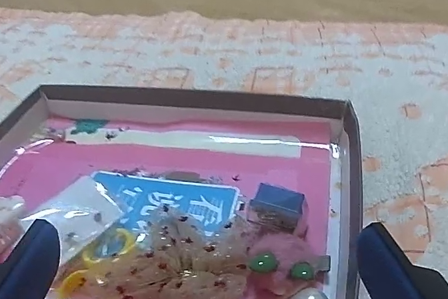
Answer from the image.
Which direction should a lid resting on the sheer bow be shifted in the image to cover the pink fuzzy clip instead, left or right?
Answer: right
Is the sheer bow's center x pixel coordinate greater than the pink fuzzy clip's?
Answer: no
